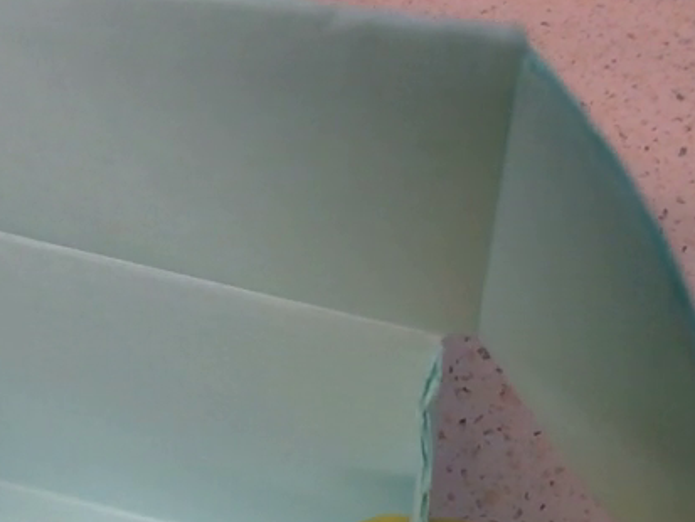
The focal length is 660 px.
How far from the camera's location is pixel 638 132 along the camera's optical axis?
0.872ft

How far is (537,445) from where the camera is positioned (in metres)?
0.196

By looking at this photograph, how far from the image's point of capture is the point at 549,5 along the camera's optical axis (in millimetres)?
314

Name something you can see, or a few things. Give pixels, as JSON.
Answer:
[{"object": "pale turquoise paper box", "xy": [167, 167]}]

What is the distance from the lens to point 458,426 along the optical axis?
0.202 metres

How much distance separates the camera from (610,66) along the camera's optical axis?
0.289m

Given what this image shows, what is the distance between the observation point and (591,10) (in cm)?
31.1

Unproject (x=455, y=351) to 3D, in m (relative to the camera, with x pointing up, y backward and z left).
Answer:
(-0.030, -0.216, -0.036)

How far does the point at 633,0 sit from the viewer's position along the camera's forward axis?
1.027 ft

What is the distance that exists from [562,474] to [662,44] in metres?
0.208

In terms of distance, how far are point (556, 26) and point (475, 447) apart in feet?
0.678

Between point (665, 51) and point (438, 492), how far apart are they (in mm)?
225

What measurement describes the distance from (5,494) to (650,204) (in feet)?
0.749

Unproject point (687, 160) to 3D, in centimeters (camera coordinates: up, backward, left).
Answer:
(4.0, -25.5, -13.6)

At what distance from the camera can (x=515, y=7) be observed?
31.5 cm
